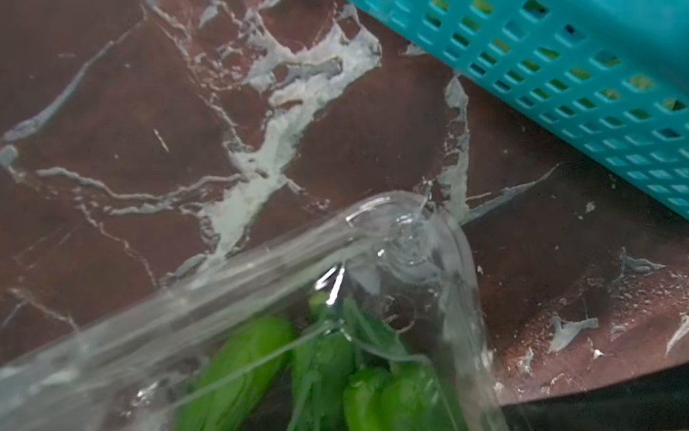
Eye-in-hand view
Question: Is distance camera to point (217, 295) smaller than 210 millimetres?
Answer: Yes

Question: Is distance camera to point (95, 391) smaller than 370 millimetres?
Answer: Yes

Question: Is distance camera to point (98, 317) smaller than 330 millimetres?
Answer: Yes

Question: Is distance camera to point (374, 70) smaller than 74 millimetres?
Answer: No

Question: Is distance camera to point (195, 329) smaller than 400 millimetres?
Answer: Yes

